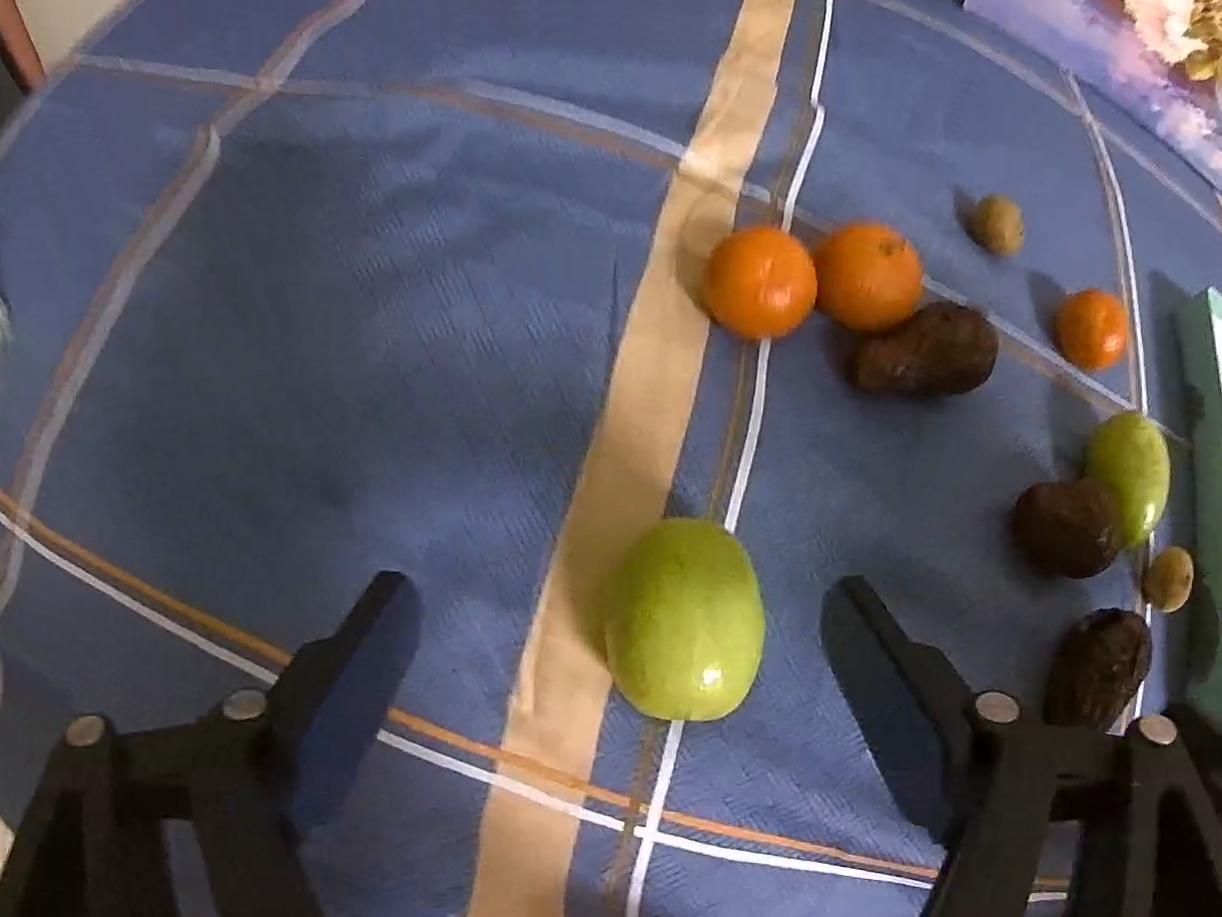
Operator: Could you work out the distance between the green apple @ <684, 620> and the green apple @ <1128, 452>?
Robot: 0.180 m
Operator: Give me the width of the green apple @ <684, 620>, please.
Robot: 0.037 m
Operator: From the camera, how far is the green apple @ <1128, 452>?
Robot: 0.168 m
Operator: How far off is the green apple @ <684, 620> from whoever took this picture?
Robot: 0.130 m
